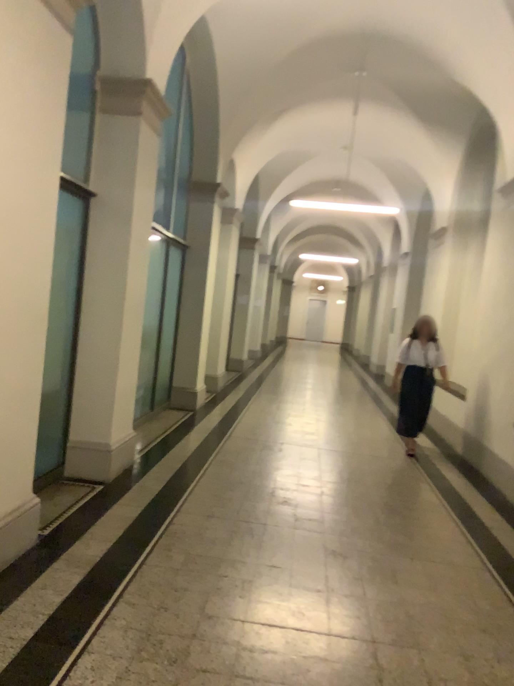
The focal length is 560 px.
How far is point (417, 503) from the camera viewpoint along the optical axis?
4477mm

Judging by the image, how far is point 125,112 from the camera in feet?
14.2

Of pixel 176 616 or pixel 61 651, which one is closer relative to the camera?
pixel 61 651

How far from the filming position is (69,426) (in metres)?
4.42

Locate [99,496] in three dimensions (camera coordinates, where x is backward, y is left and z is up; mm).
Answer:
(-4008, 1113, -1136)

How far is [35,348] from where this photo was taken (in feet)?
9.76

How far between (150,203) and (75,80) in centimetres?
107

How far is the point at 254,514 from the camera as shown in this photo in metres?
3.96

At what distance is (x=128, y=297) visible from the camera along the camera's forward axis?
4.39 meters

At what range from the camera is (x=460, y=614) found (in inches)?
113

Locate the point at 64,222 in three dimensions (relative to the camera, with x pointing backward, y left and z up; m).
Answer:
(-4.27, 1.45, 0.85)

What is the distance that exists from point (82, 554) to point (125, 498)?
0.88 metres

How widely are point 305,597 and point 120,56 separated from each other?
390cm

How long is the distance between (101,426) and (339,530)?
196 cm

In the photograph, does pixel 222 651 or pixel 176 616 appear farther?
pixel 176 616

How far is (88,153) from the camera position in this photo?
430 cm

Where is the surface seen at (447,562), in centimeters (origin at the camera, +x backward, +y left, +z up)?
(-345, -117, -139)

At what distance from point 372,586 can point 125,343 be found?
253cm

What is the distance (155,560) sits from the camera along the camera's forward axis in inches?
122

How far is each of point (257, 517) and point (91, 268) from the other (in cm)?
223
